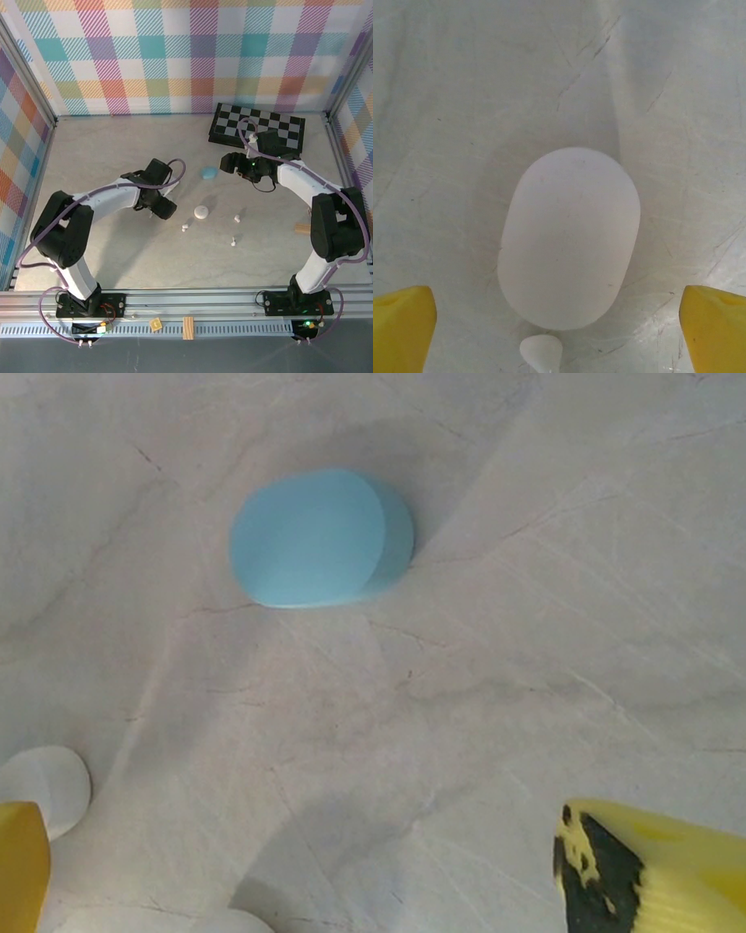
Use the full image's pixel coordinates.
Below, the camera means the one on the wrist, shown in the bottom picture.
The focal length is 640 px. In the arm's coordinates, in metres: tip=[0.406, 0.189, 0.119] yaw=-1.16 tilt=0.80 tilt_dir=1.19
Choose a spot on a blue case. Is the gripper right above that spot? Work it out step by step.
Blue case: at (321, 539)
Spot straight below the gripper: (522, 740)
Error right in the picture: about -0.047 m
Error up in the picture: about 0.059 m
Picture right, in the arm's axes = (cos(yaw), sin(yaw)) = (cos(-1.16), sin(-1.16)) = (0.399, -0.917)
Picture up, in the arm's axes = (-sin(yaw), cos(yaw)) = (0.917, 0.399)
Move = error right * picture right + error up * picture up = -0.047 * (0.399, -0.917) + 0.059 * (0.917, 0.399) = (0.035, 0.067) m
Target = tip + move = (0.406, 0.189) + (0.035, 0.067) = (0.441, 0.256) m
Length of the move = sqrt(0.035^2 + 0.067^2) = 0.076 m
Lined up (within 0.02 m)? 0.076 >= 0.02, so no
